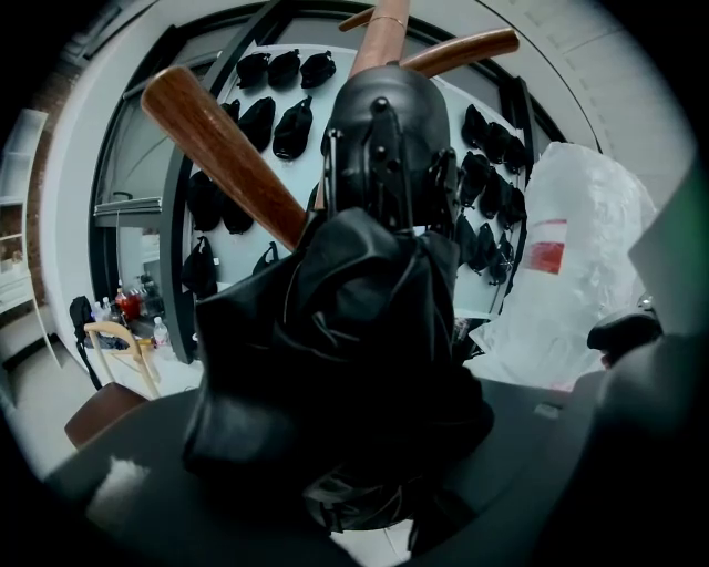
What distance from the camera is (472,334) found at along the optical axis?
35.1cm

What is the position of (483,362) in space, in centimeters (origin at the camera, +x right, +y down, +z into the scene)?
(29.8, 18.7, 30.7)

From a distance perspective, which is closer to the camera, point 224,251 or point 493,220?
point 224,251

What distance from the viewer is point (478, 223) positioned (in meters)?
0.693

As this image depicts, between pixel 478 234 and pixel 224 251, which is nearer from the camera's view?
pixel 224 251

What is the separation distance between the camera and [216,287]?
0.606 m

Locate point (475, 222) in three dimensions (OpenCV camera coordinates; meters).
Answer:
(0.595, -0.294, 0.689)

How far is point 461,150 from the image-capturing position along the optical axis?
1.953 feet

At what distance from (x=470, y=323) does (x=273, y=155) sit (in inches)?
52.69

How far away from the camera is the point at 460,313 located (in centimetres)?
81.0

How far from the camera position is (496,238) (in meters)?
0.726

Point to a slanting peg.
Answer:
(222, 154)

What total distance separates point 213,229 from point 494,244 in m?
1.287

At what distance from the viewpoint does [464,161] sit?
589 millimetres

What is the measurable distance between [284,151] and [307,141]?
100mm

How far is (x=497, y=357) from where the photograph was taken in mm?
291

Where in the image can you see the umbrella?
(356, 356)

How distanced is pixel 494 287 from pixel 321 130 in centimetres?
116.3

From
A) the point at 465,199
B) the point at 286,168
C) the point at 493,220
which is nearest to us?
the point at 286,168
